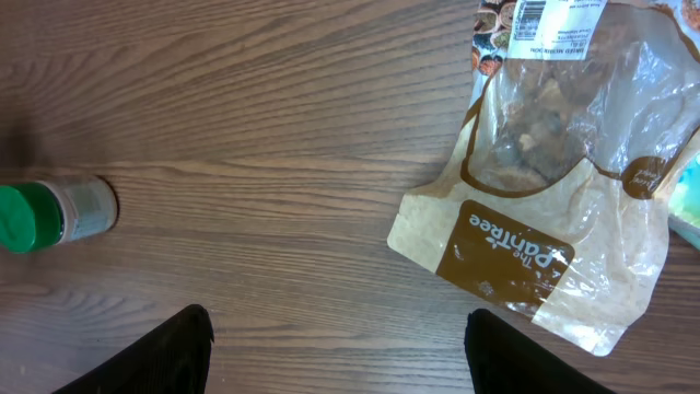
the barcode label at (555, 23) gripper-relative location: 12.6 cm to the right, 7.7 cm up, 16.7 cm forward
the green-lidded bottle left-right offset from the fingertips: 28.1 cm to the left
remaining end effector advance to the packet at (536, 224): 11.5 cm
jaw tips to the green-lidded bottle forward along the approach axis: 22.8 cm
gripper lateral delta to the packet at (536, 224): 11.3 cm to the right
